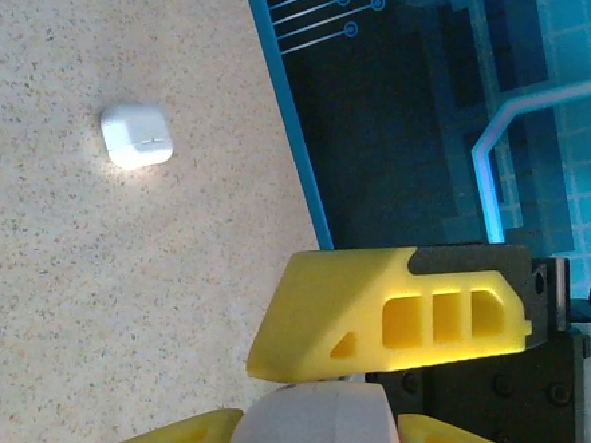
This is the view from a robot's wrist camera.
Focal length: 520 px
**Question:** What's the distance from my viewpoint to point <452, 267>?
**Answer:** 11.2 cm

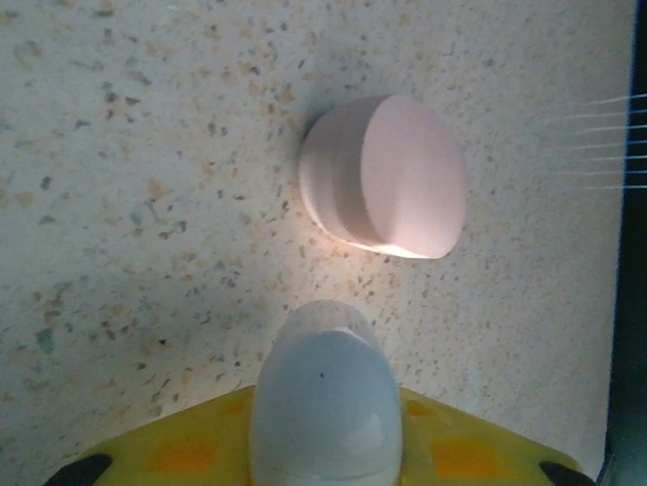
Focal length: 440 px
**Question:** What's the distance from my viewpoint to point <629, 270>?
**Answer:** 56.9 cm

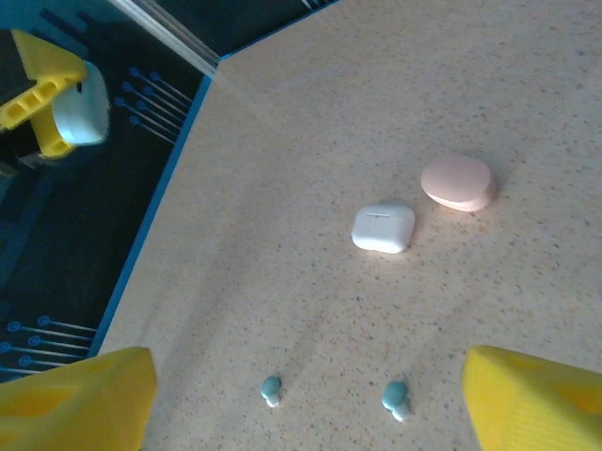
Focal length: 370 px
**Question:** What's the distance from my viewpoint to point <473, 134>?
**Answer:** 32.7 cm

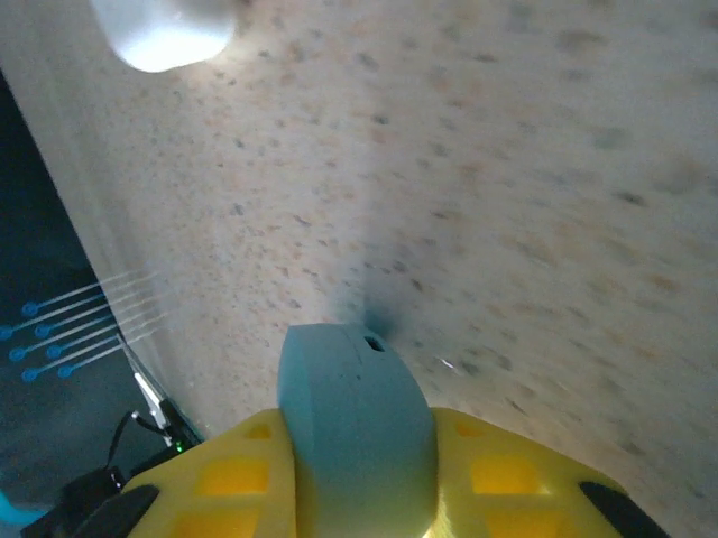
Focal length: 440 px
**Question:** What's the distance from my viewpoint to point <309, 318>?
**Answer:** 14.4 cm

